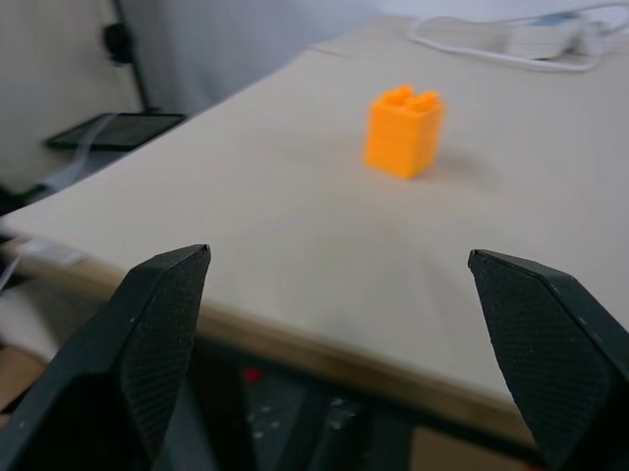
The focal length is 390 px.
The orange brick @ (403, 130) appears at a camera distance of 22.2 cm.
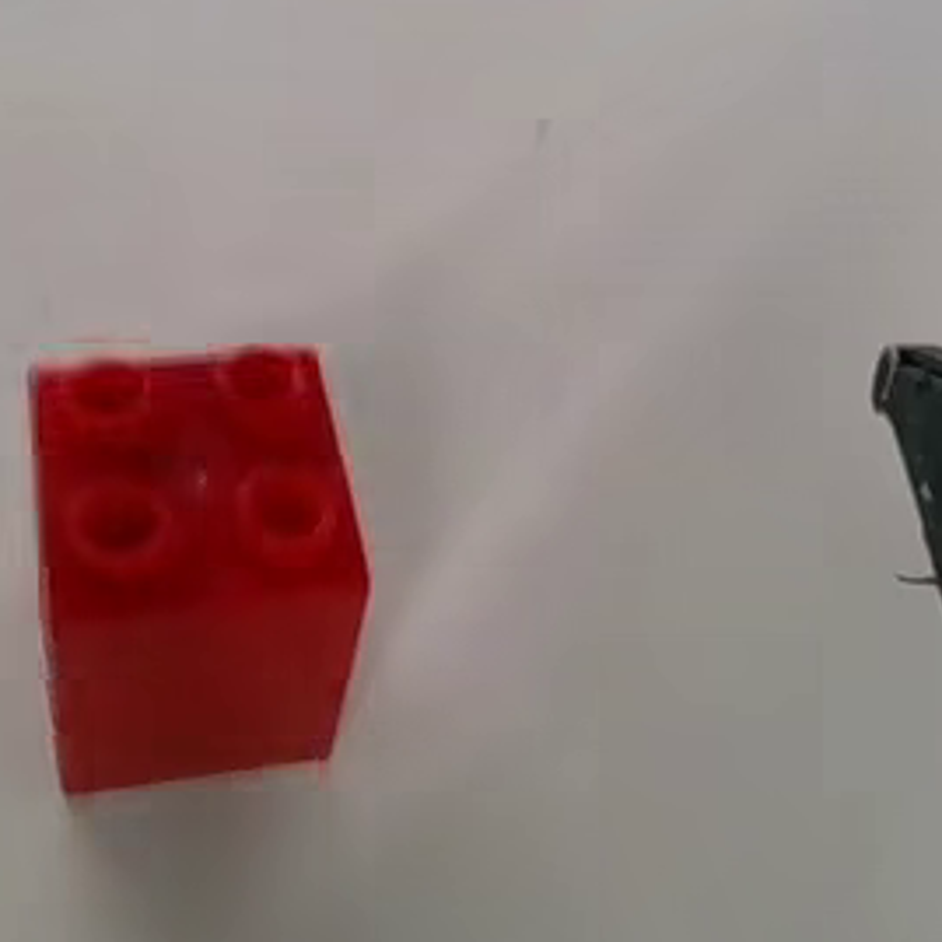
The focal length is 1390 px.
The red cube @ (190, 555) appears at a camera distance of 13.5 cm.
